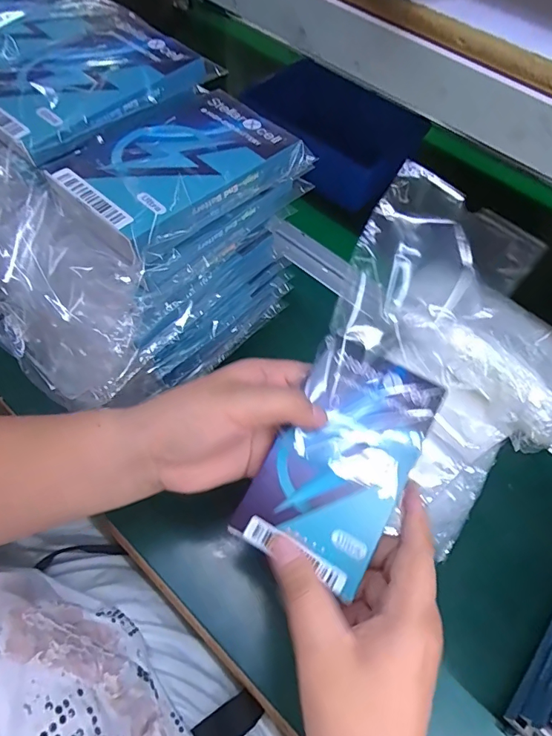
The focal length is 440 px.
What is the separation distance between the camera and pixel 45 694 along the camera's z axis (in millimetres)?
203

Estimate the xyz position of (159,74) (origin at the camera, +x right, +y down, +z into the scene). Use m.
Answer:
(-0.073, -0.184, 0.277)

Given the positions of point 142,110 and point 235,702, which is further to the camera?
point 235,702

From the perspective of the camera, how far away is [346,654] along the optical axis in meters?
0.198

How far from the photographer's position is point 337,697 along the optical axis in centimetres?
19.0

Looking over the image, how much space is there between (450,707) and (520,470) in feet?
0.605

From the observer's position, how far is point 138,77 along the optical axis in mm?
273

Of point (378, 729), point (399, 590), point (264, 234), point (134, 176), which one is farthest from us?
point (264, 234)

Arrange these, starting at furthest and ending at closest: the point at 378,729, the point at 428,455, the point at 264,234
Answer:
the point at 428,455, the point at 264,234, the point at 378,729

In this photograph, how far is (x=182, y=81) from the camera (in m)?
0.278

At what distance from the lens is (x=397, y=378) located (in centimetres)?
27.0

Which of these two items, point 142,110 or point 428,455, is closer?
point 142,110

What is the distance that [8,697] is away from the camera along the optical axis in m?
0.192

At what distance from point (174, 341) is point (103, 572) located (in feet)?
0.704

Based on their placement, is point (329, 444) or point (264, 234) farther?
point (264, 234)

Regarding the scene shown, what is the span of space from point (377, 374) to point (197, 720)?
10.52 inches

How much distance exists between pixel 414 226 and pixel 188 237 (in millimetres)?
140

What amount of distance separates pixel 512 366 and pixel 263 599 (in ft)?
0.950

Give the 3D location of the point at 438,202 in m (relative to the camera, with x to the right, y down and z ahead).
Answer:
(0.100, -0.101, 0.270)

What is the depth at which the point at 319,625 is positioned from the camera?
206 millimetres

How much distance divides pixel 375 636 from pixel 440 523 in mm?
158

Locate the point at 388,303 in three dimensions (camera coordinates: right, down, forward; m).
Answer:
(0.070, -0.041, 0.276)

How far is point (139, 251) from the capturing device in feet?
0.739
